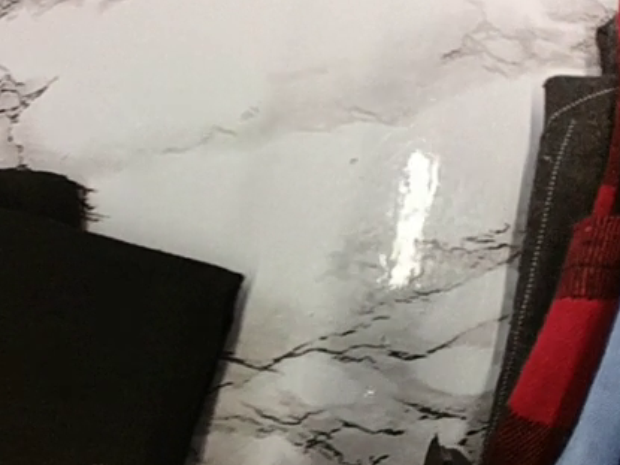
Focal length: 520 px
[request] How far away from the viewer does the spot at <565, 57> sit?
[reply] 135 mm or so.
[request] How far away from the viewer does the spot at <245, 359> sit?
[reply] 135 mm or so.
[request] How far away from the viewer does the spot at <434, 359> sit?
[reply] 127 mm or so.
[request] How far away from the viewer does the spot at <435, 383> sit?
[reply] 126 mm or so.
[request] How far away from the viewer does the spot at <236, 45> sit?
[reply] 152 mm or so.
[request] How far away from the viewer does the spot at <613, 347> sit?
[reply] 76 mm or so.
